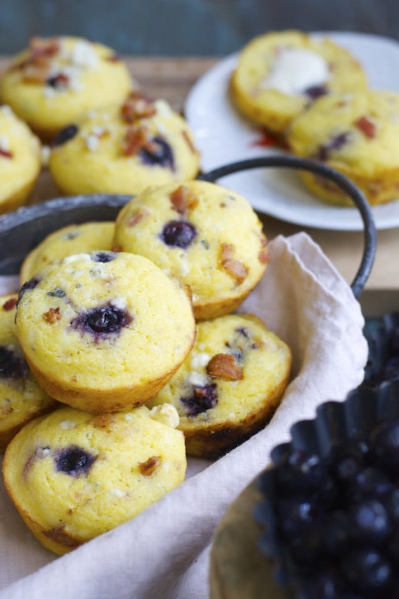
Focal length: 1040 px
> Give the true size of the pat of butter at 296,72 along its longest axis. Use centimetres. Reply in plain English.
4.2 cm.
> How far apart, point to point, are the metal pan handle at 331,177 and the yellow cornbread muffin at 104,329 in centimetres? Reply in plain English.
~14.2 cm
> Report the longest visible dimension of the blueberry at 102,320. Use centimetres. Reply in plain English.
It's 2.2 cm long.
